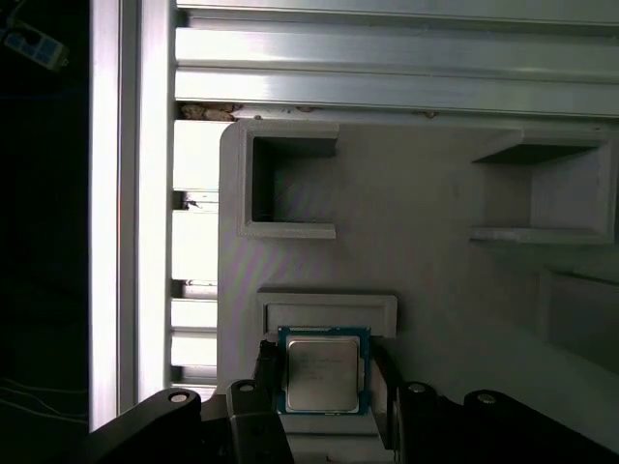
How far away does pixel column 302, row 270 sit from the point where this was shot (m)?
0.166
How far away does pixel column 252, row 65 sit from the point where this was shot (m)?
0.169
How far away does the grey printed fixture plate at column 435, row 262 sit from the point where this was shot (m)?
0.166
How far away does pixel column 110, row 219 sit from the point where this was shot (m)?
0.170
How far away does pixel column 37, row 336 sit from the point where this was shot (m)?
1.020
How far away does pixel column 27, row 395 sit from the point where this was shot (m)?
1.035
